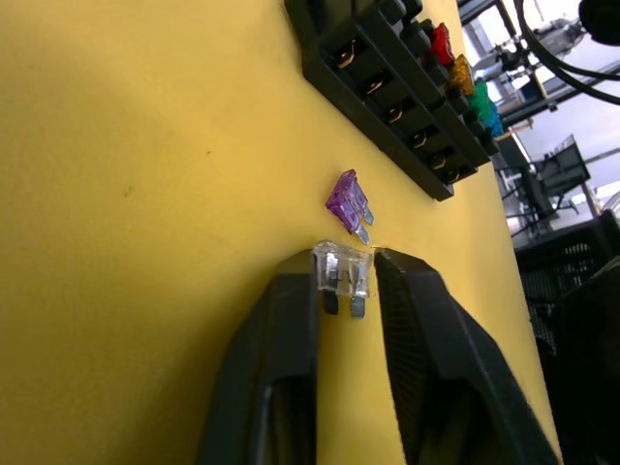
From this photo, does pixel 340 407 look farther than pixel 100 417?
Yes

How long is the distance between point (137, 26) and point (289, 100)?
0.148ft

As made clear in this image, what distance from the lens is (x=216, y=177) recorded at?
3.22 inches

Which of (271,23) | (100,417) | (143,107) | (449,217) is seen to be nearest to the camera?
(100,417)

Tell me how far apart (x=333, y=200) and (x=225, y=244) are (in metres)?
0.04

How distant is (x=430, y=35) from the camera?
0.14 m

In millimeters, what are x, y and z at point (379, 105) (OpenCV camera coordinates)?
(25, -46, 138)

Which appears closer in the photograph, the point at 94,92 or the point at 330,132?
the point at 94,92

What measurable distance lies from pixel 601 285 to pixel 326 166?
10.23 inches

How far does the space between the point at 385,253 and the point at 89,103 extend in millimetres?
74

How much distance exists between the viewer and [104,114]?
67 mm

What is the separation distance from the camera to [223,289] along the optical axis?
0.243 ft

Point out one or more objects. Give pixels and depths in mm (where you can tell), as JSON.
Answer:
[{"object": "purple fuse", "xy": [349, 202], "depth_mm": 113}, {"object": "clear fuse", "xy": [344, 274]}]

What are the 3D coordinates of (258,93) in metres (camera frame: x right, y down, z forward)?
(-0.014, -0.037, 0.102)

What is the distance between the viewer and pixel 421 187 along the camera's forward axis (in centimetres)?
17.0

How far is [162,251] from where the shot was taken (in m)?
0.07

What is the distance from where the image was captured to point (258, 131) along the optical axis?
9.7cm

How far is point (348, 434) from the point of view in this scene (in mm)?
81
